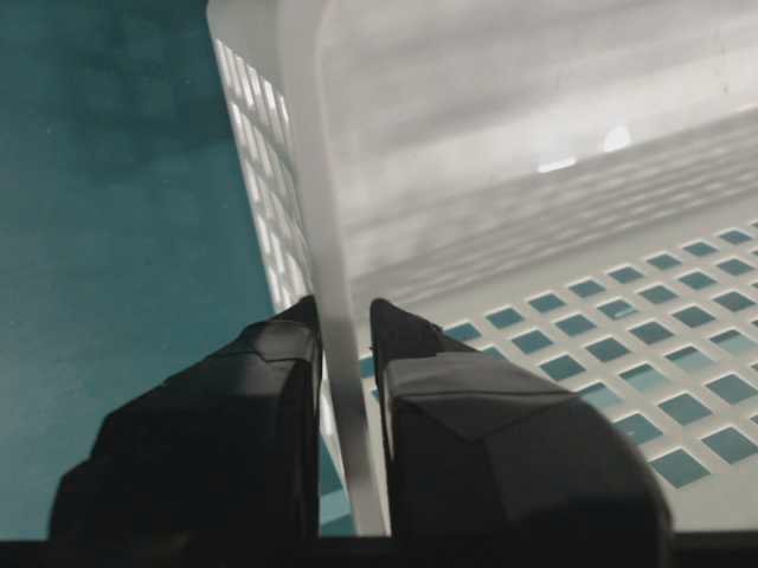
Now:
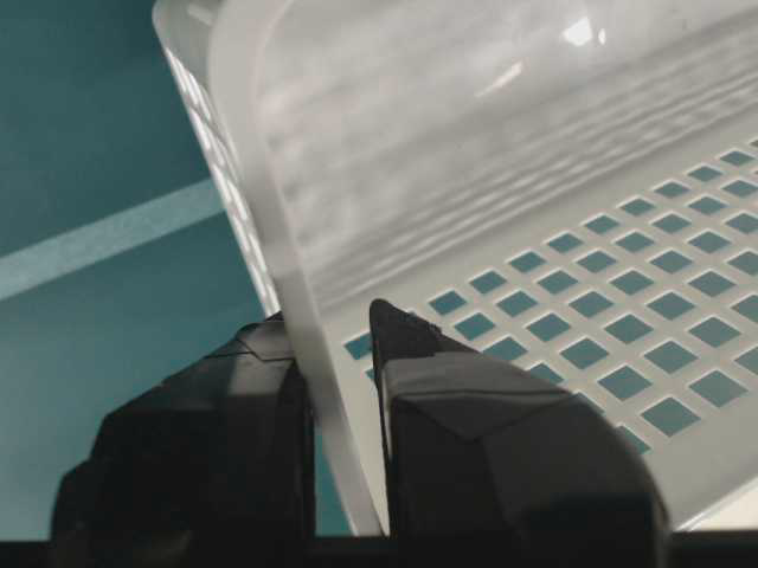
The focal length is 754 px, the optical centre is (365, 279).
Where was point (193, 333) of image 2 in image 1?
out of view
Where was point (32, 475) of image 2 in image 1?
out of view
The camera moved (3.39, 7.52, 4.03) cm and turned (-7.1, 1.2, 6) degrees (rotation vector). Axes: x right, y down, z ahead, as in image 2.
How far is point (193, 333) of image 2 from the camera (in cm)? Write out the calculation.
Match in image 1: out of view, so can't triangulate
Depth by eye ≈ 24.2 cm
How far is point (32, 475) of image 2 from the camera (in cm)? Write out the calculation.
Match in image 1: out of view, so can't triangulate
Depth by eye ≈ 23.6 cm
